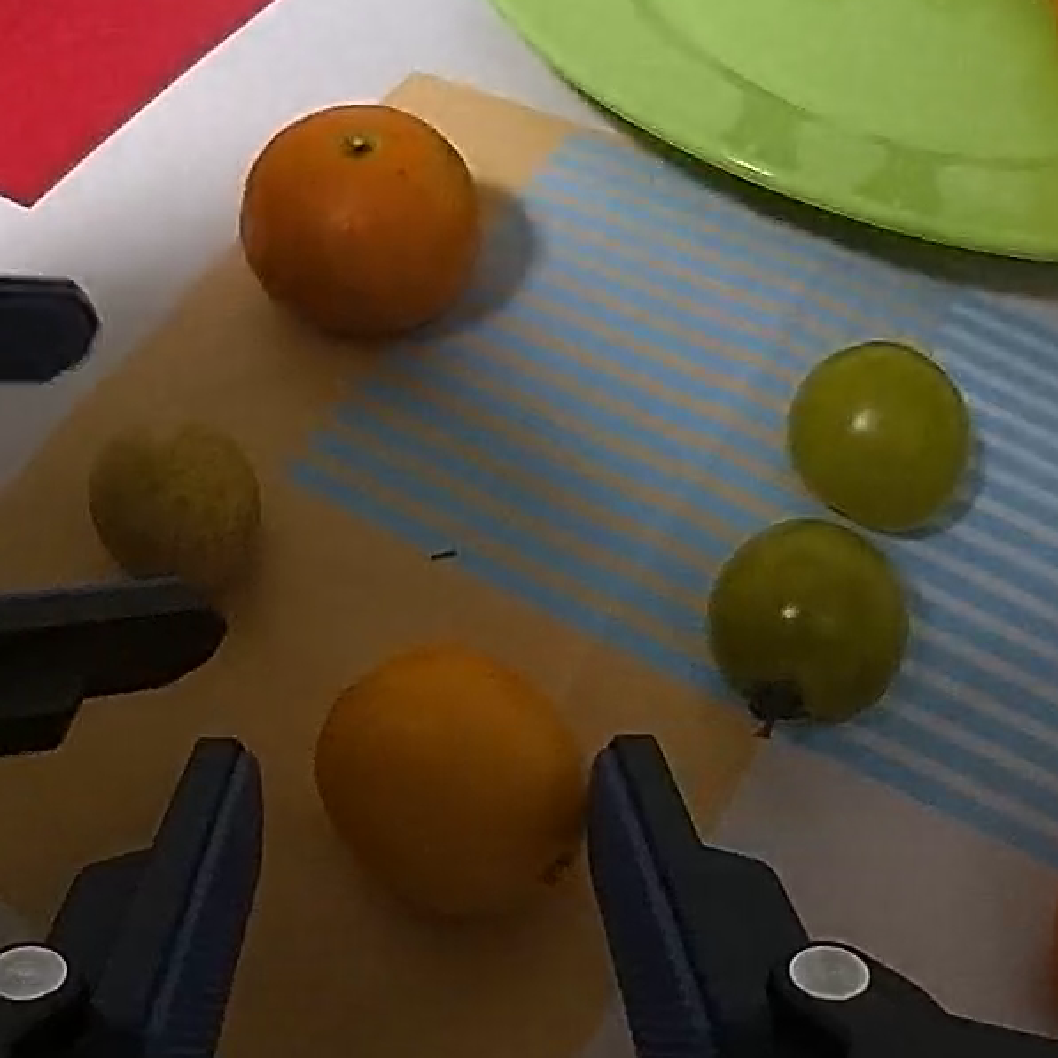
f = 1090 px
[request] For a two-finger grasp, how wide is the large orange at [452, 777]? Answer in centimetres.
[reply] I'd put it at 2.9 cm.
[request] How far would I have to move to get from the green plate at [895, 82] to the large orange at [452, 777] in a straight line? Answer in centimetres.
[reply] Approximately 18.8 cm.
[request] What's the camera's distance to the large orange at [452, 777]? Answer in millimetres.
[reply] That's 120 mm.
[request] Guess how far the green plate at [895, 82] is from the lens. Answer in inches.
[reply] Roughly 8.6 in from the viewpoint.
